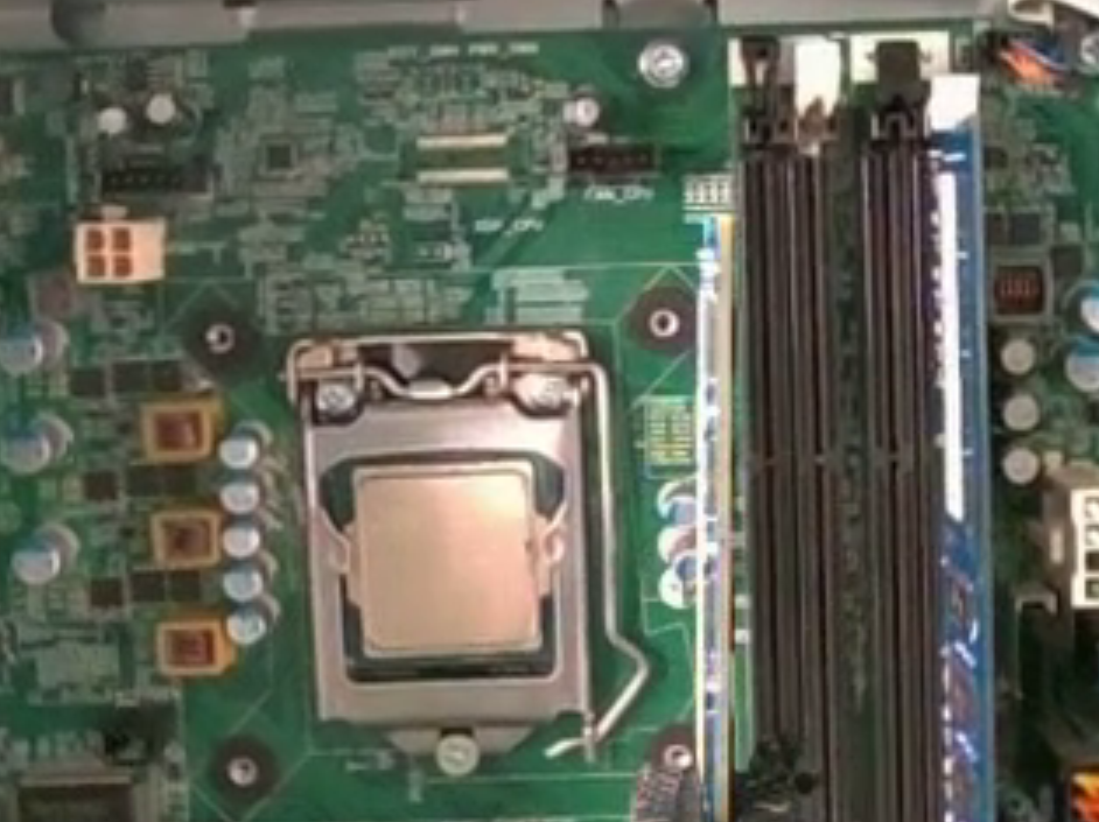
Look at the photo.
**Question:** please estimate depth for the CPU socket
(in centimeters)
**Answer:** 23.1

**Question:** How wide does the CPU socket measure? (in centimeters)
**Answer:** 5.1

